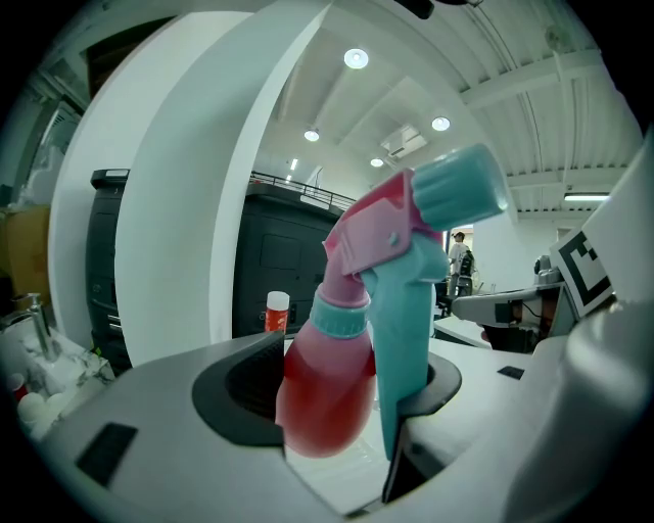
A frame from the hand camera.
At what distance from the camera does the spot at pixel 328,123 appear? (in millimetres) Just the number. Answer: 4162
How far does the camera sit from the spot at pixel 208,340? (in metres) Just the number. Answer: 0.22
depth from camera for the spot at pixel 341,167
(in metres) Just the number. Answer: 5.54
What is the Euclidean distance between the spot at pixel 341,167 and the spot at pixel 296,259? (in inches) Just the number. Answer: 244
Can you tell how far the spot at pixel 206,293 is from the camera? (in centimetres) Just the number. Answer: 22
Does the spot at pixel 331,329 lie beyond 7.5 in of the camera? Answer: no
